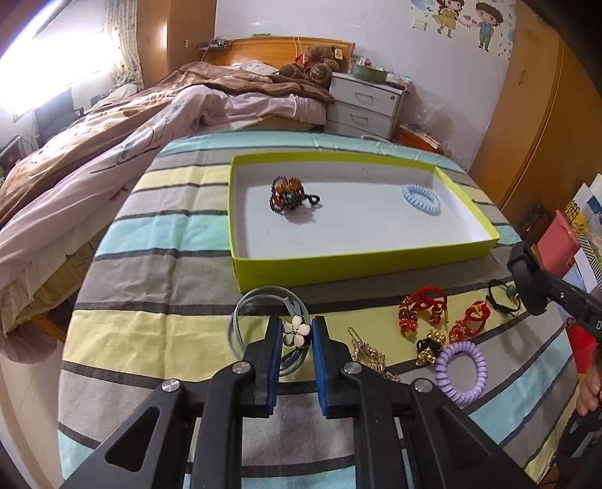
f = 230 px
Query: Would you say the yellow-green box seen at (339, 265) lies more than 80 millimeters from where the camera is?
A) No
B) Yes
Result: B
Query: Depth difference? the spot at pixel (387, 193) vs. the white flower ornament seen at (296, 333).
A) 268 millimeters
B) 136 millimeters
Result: B
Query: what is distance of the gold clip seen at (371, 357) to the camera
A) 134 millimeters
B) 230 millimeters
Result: A
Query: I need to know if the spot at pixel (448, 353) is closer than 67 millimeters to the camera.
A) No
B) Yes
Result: A
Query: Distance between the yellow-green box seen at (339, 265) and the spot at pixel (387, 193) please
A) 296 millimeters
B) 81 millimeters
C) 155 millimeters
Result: C
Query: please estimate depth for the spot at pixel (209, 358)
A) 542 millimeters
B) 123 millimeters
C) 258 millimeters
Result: B
